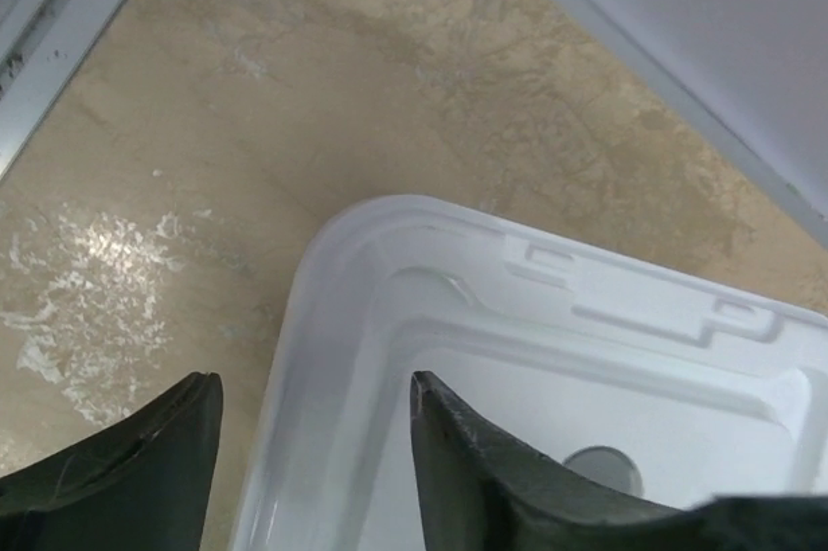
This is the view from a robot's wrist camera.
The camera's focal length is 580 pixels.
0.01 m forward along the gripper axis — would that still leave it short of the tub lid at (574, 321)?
yes
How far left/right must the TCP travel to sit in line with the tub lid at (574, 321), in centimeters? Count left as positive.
-7.9
